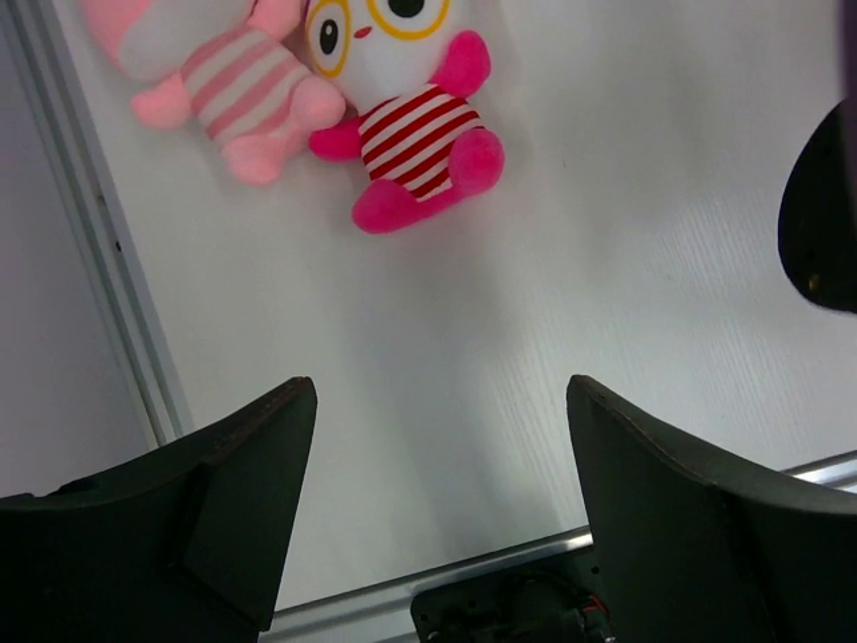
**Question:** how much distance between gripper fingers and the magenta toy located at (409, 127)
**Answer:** 24.5 cm

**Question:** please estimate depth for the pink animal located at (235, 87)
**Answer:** 34.2 cm

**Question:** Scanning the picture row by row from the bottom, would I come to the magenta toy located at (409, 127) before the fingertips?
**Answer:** no

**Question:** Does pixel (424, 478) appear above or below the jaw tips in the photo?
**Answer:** below

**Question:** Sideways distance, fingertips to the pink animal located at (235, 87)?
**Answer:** 13.5 cm left

